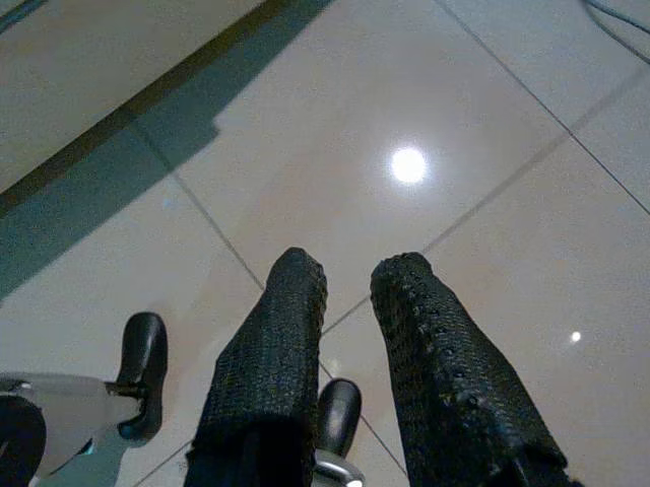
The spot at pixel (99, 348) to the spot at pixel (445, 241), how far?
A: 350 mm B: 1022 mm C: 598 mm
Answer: C
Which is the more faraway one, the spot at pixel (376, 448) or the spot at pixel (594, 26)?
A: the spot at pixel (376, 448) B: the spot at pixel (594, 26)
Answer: B
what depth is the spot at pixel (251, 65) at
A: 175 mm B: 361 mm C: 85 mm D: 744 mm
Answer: D
